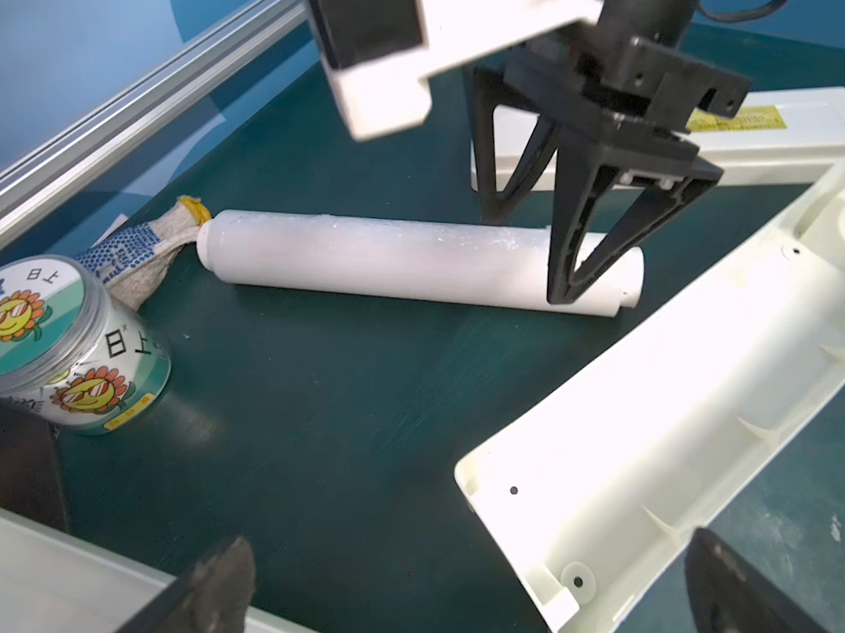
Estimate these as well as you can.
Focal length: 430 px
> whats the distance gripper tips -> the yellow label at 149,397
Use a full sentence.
Right now, the yellow label at 149,397 is 29.5 cm from the gripper tips.
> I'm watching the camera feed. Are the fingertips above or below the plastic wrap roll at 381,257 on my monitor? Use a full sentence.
In the 2D image, the fingertips are below the plastic wrap roll at 381,257.
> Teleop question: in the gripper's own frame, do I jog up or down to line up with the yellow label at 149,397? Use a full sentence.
To aim directly at the yellow label at 149,397, the end effector must shift, in its own frame, down.
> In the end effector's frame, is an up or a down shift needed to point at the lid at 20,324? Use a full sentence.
For pointing at the lid at 20,324, the required vertical shift in the gripper's frame is down.
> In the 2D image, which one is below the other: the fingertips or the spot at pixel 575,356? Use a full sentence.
In the 2D image, the fingertips are below the spot at pixel 575,356.
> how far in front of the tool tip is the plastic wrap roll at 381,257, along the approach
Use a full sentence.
The axial distance from the jaws to the plastic wrap roll at 381,257 is 20.6 cm.
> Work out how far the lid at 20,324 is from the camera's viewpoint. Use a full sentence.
The camera sees the lid at 20,324 at a depth of 23.7 cm.
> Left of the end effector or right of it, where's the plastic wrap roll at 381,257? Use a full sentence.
Measured against the claw, the plastic wrap roll at 381,257 lies left.
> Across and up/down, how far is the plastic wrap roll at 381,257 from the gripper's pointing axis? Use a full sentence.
In the gripper's frame, pointing the fingers straight at the plastic wrap roll at 381,257 calls for a shift of 5.7 cm left and 2.5 cm down.
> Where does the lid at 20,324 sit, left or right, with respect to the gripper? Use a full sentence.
To reach the lid at 20,324, the hand has to go left.
